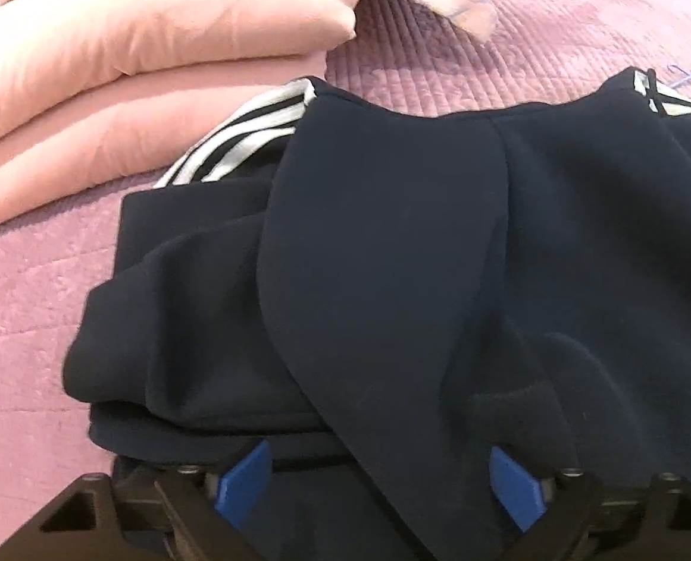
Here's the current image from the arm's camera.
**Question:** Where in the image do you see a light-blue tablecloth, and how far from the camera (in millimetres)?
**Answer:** Not found.

**Question:** Please tell me the depth of the dark navy garment @ (444, 252) as seen from the camera. Report lengths in millimetres. Just the number.
**Answer:** 211

**Question:** how far away is pixel (491, 86) from the camera in this shot
Report lengths in millimetres. Just the number.
**Answer:** 340

